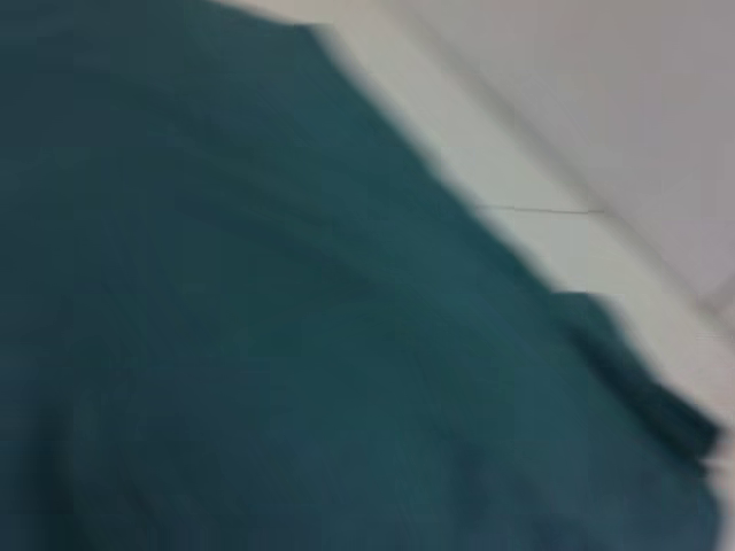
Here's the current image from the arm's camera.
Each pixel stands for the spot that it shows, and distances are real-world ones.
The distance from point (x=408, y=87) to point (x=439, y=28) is 237 millimetres.
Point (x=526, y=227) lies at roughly 779 millimetres from the camera.
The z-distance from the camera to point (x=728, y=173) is 838 millimetres.
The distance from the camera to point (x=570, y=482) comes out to 464 millimetres.
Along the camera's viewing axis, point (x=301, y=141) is 622 millimetres out.
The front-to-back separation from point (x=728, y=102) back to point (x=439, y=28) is 272 millimetres.
